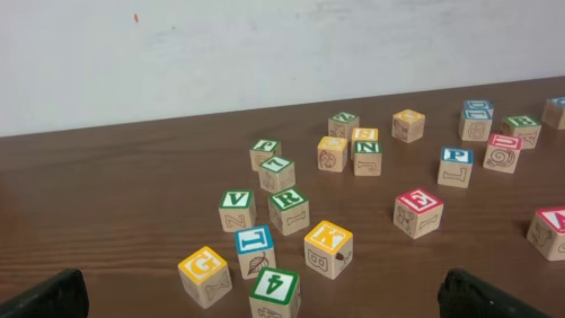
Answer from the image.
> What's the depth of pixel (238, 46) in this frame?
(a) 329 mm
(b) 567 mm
b
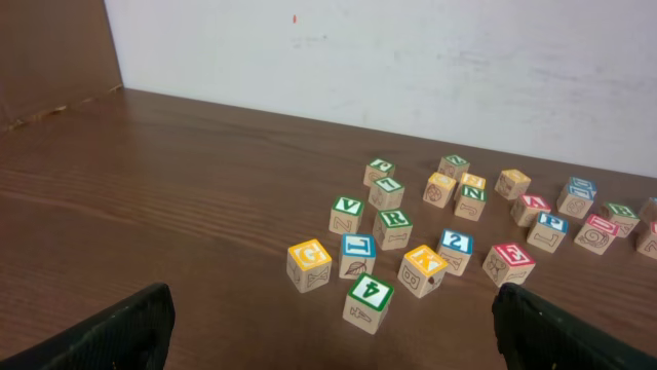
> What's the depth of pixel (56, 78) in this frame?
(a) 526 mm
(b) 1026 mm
a
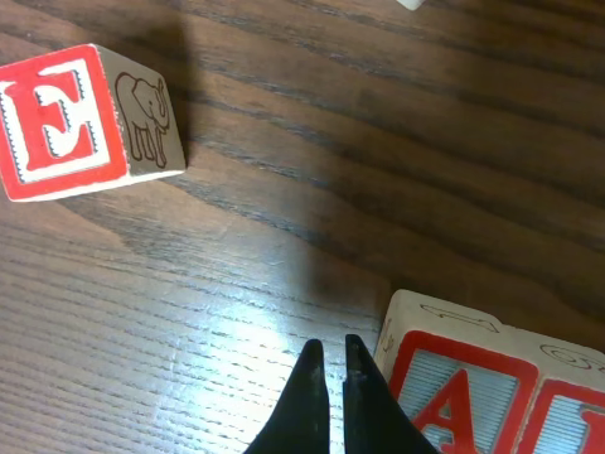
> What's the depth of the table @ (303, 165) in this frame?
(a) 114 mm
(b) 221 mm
a
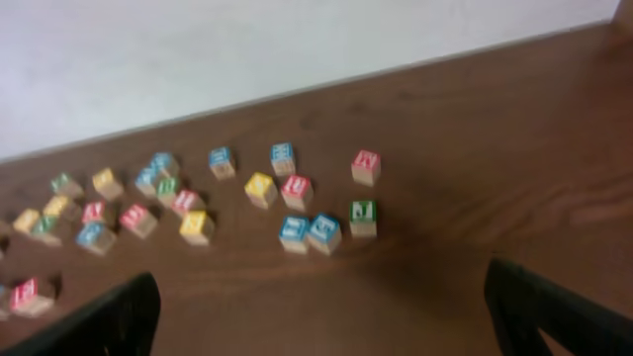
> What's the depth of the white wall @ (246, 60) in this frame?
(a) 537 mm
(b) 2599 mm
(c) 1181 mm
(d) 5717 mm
a
